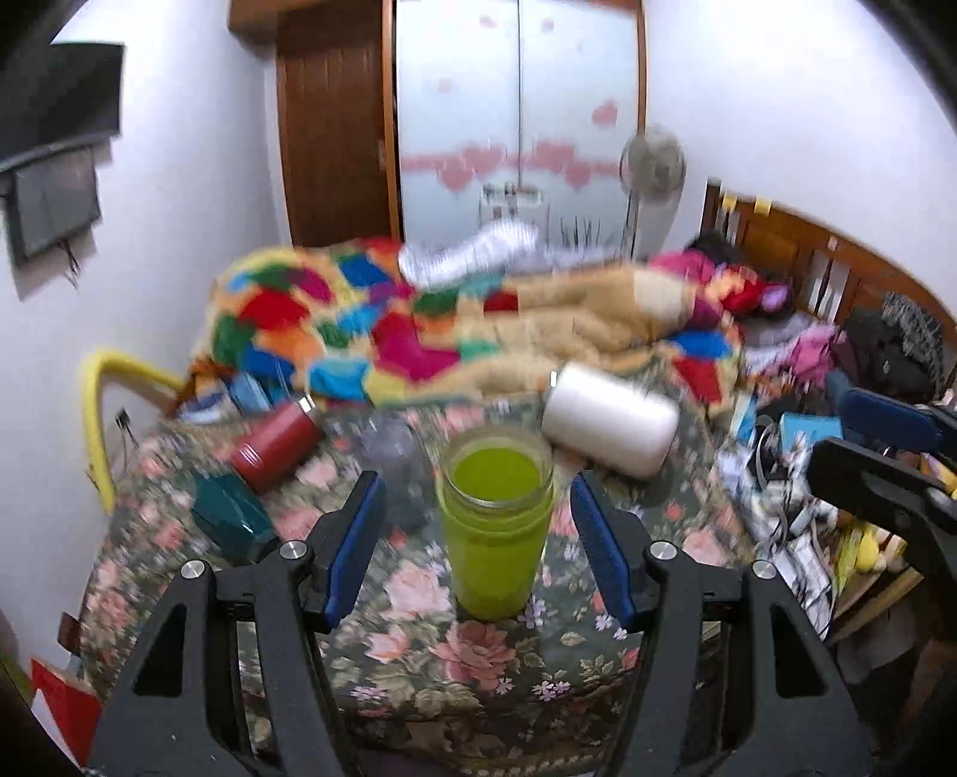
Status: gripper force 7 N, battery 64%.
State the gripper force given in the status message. 7 N
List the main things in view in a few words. Green container, red bottle, white cylinder, colourful blanket, fan, wardrobe, wall-mounted screens
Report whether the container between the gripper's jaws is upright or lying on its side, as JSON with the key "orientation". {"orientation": "upright"}
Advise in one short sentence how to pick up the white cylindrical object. Grip it gently around its middle and keep it from rolling.
Planning a pinch grasp: is the object seen at (610, 419) narrower than the 0.058 meters finger gap? Yes or no? No
